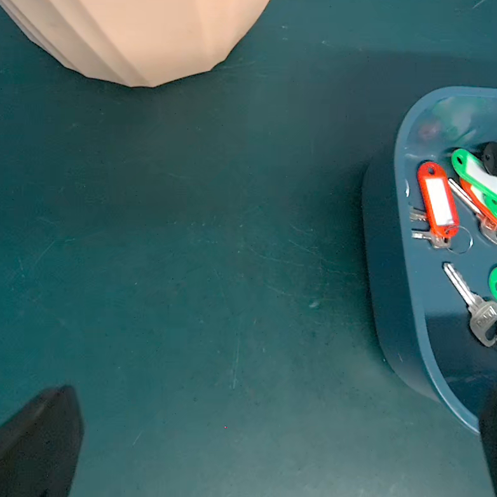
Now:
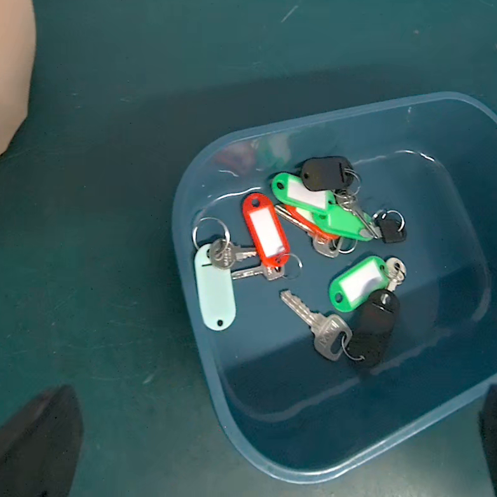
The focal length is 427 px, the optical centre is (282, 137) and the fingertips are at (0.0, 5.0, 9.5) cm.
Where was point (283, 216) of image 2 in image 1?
[454, 191]
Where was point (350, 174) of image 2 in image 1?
out of view
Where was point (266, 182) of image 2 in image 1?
[444, 153]
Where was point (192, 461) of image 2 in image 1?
[343, 395]
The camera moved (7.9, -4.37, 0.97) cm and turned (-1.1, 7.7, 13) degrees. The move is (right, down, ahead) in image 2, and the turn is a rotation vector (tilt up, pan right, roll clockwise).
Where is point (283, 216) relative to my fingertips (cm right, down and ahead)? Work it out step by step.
Match in image 1: (454, 191)
Lens distortion: small
Corrected for the turn = (454, 191) rotated by (1.1, -7.7, -13) degrees = (397, 149)
Disparity in x = 397 - 283 = 114 px
Pixels from centre = 397 - 282 = 115 px
Depth = (focal length * move right - pixels from centre * move ahead) / disparity = (427 * 7.9 - 115 * 0.97) / 114 = (3373.3 - 111.55) / 114 = 3261.75 / 114 = 28.6 cm
Right of the camera: about 0.0 cm
Down from the camera: about 4.9 cm
From the fingertips = (right, down, depth) - fingertips = (0.0, 4.9, 28.6) - (0.0, 5.0, 9.5) = (0.0, -0.1, 19.1) cm
Between the fingers? no
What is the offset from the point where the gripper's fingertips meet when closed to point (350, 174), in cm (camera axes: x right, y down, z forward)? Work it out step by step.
Match in image 1: out of view, so can't triangulate
Depth by eye: about 30.7 cm
Right of the camera: about 4.8 cm
Down from the camera: about 2.5 cm
From the fingertips = (right, down, depth) - fingertips = (4.8, 2.5, 30.7) - (0.0, 5.0, 9.5) = (4.8, -2.5, 21.2) cm
Between the fingers? no
